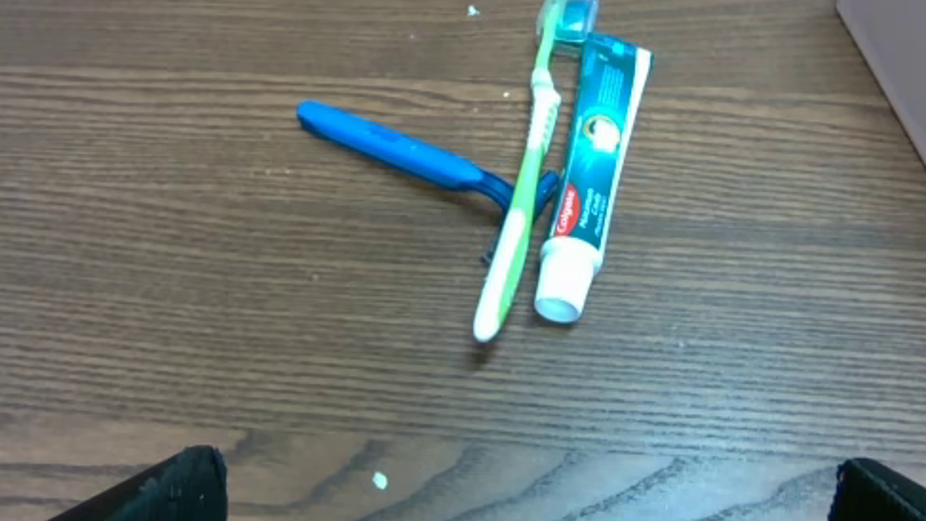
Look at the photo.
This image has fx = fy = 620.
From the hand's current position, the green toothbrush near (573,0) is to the right.
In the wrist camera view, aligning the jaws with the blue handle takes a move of 0.070 m to the left and 0.010 m up.
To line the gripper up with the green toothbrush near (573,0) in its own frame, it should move 0.018 m to the right and 0.055 m up.
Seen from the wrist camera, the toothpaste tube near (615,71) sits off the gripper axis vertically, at 0.030 m up.
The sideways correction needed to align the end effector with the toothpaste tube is 0.034 m to the right.
